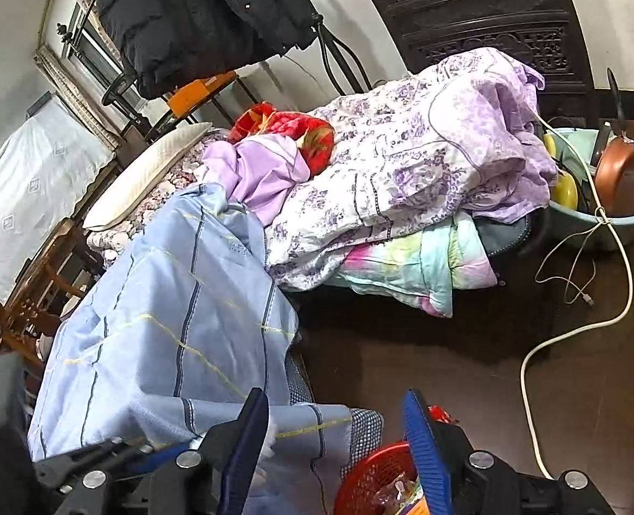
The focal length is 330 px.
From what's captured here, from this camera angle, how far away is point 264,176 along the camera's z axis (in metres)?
0.71

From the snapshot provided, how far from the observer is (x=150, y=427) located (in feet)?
0.79

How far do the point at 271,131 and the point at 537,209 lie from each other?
0.85 metres

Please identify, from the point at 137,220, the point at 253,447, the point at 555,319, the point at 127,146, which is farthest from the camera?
the point at 127,146

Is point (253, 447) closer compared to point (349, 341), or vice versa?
point (253, 447)

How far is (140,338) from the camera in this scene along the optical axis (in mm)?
309

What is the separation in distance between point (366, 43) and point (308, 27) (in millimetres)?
372

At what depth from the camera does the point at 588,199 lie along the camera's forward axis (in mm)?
525

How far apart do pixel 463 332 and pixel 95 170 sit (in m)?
3.60

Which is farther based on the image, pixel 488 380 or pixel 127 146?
pixel 127 146

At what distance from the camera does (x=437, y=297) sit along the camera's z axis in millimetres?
461

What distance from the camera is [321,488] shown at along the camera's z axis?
351mm

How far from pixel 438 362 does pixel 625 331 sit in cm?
41.8

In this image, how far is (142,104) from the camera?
1.98 metres

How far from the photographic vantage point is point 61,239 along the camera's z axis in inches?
60.41

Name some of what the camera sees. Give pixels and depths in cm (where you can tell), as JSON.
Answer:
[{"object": "pan", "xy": [623, 170]}, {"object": "blue striped sheet", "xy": [173, 322], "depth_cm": 37.0}, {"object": "white cable", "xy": [523, 377]}]

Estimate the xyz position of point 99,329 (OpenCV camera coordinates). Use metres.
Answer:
(-0.304, 0.086, 0.385)

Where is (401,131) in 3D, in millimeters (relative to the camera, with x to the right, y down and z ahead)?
(113, -178, 430)
